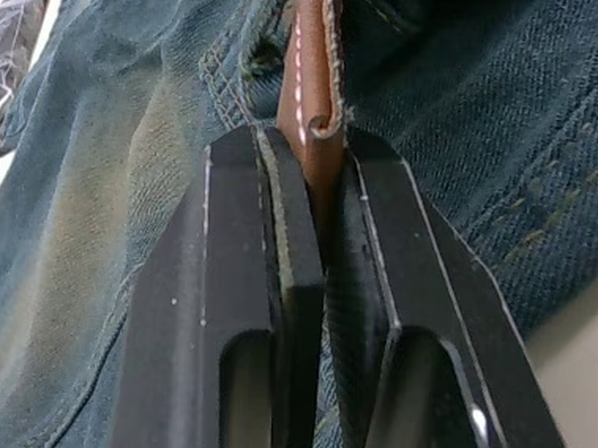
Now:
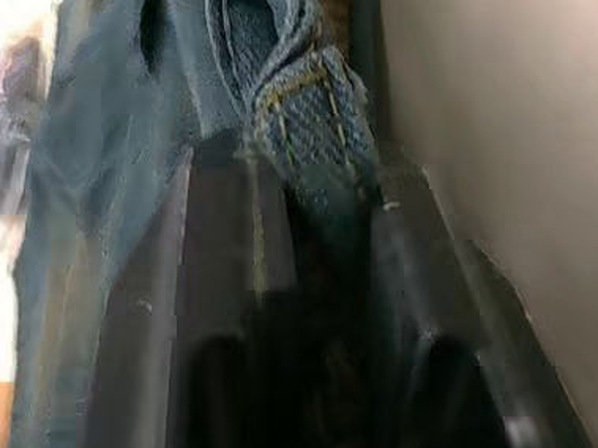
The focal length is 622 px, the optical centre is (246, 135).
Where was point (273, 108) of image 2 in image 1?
moved
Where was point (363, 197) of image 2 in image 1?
on the gripper
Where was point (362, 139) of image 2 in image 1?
moved
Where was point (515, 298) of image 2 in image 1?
on the gripper
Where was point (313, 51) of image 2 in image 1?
on the gripper
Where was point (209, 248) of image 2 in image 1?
on the gripper
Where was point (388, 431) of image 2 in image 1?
on the gripper
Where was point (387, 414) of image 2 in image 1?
on the gripper
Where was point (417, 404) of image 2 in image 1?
on the gripper
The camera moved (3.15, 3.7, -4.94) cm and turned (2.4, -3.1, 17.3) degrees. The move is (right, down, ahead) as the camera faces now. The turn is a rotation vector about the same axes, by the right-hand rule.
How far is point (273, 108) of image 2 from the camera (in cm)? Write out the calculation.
In image 1: it moved, so can't triangulate
Estimated depth ≈ 7.3 cm
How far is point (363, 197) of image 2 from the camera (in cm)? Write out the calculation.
In image 1: it moves with the camera, so can't triangulate
Estimated depth ≈ 7.1 cm
